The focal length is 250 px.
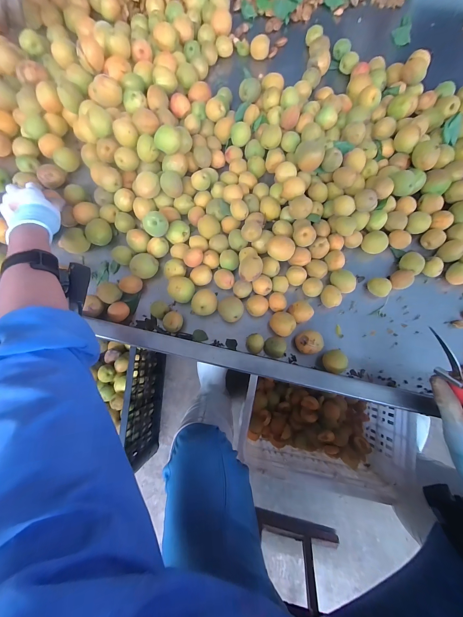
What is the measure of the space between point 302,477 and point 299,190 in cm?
56.7

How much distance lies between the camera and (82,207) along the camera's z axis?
46.0 cm

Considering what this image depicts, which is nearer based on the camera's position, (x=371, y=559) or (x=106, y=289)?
(x=106, y=289)

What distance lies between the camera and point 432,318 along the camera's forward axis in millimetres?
438

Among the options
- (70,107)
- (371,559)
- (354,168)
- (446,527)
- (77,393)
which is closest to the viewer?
(77,393)

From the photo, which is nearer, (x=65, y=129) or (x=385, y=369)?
(x=385, y=369)

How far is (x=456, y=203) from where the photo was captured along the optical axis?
1.500ft

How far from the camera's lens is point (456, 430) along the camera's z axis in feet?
0.98

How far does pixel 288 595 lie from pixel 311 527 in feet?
0.55

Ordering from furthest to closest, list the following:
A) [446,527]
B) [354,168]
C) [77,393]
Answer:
[354,168] > [446,527] > [77,393]

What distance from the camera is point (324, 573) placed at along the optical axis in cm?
68.5

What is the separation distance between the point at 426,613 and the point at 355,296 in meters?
0.47

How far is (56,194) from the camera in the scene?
1.585ft

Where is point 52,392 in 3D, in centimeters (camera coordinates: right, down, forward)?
(-15.5, 7.3, 21.6)

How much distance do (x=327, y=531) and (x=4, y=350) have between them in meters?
0.92

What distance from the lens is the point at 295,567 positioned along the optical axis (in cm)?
69.6

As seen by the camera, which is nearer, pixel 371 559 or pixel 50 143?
pixel 50 143

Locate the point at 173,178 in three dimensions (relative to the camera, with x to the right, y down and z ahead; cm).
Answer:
(-10.5, -23.7, 45.2)

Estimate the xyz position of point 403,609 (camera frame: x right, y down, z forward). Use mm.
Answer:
(258, 453, 374)

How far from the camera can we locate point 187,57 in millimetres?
545

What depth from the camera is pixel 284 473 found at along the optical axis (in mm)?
505

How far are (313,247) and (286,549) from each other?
845mm

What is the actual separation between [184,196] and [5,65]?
0.48 metres
